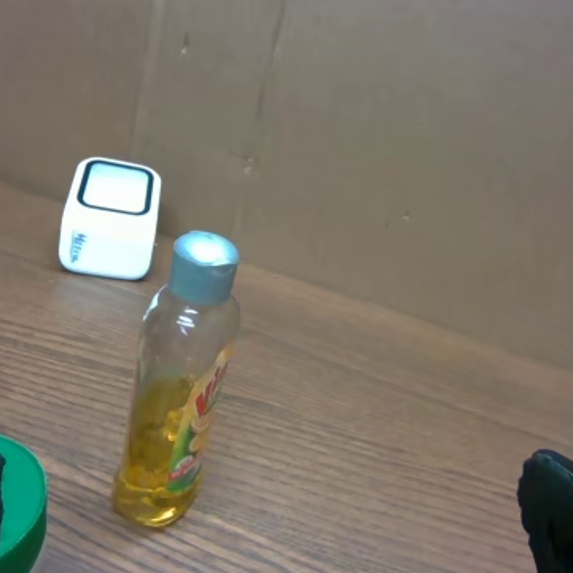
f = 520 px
Which of the white barcode scanner and the green-lidded jar at pixel (26, 486) is the camera farther from?
Answer:
The white barcode scanner.
Find the distance between the bottle and the camera.
Answer:
0.239 m.
Is the bottle's width under 0.051 m?
Answer:
Yep.
Estimate the white barcode scanner's real width, not how big it looks in the image.
Answer:
0.086 m.
